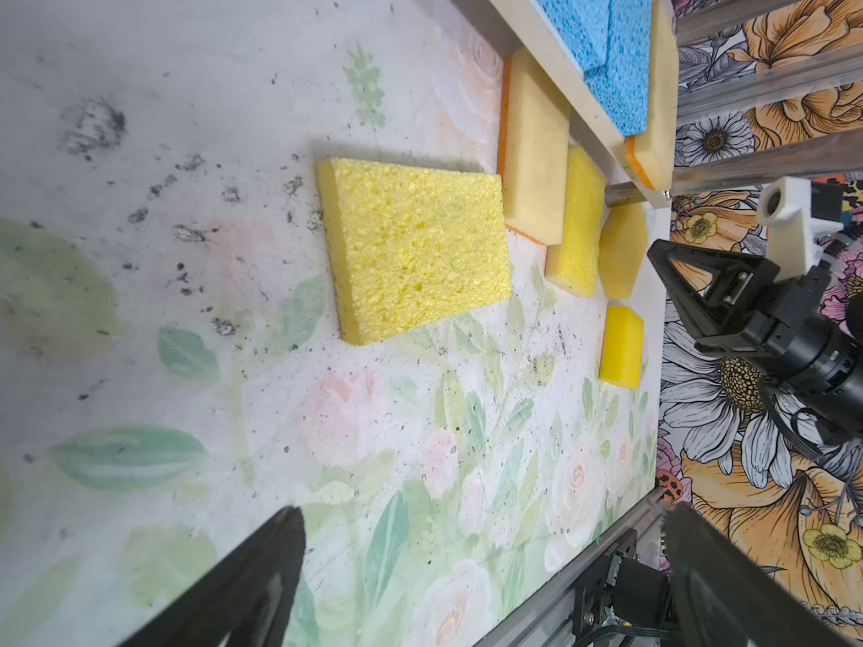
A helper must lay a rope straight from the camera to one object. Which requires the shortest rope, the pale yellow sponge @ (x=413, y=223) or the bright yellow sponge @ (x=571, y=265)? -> the pale yellow sponge
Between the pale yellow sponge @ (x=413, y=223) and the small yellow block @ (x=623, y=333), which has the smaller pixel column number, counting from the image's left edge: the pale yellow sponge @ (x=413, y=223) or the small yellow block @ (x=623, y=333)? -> the pale yellow sponge
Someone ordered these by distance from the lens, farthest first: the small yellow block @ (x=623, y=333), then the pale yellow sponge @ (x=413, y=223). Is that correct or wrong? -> correct
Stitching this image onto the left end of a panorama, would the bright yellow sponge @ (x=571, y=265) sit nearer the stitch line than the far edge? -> yes
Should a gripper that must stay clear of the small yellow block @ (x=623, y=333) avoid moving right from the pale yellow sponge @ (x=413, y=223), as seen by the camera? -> yes
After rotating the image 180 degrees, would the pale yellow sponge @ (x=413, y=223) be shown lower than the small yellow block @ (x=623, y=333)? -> yes
